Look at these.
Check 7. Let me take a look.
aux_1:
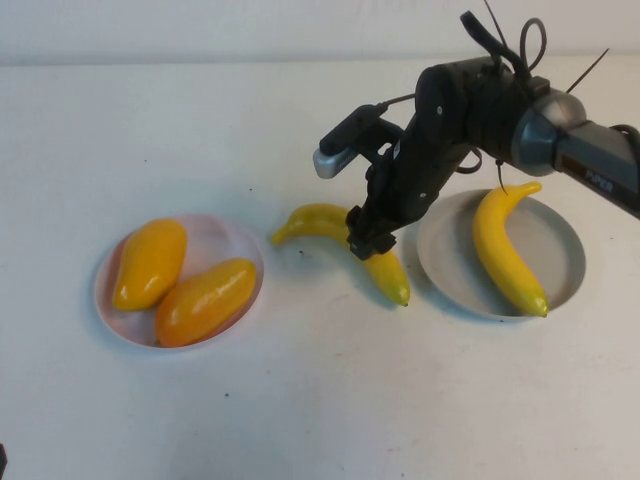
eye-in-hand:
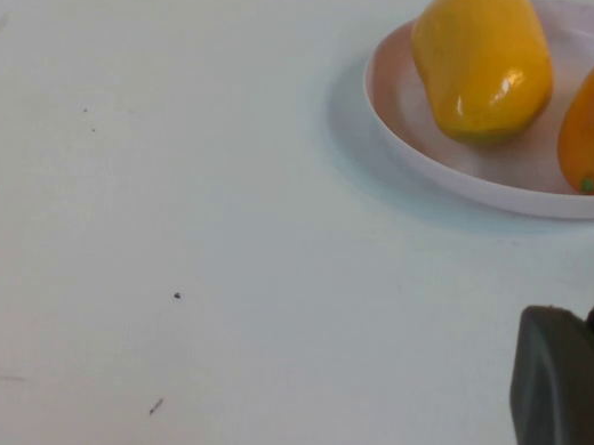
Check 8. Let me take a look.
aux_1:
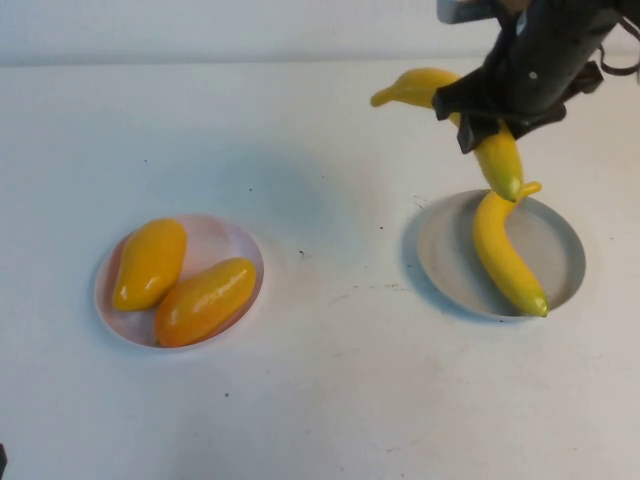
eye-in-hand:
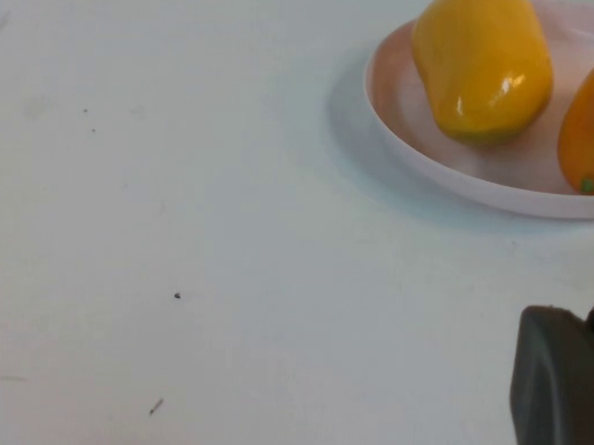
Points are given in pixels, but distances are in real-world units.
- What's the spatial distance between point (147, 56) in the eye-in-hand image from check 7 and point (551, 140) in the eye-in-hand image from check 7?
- ~9.5 inches
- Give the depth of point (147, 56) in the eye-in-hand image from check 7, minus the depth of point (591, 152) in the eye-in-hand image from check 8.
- 5.9 inches
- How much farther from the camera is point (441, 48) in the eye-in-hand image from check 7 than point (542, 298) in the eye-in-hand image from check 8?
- 1.7 inches
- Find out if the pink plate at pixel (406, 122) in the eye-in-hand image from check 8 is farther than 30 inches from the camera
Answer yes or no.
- No
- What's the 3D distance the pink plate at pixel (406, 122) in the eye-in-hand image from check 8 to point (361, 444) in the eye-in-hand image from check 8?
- ~7.0 inches
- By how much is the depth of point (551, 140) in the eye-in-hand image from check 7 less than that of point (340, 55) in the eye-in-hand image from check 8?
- 3.0 inches
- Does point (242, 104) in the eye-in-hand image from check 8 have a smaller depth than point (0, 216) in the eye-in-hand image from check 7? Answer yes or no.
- No
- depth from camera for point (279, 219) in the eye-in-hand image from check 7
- ~12.4 inches
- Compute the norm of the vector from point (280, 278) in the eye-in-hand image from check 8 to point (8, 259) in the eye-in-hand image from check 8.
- ~4.8 inches
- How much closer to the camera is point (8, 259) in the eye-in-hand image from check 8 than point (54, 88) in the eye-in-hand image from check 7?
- 3.9 inches
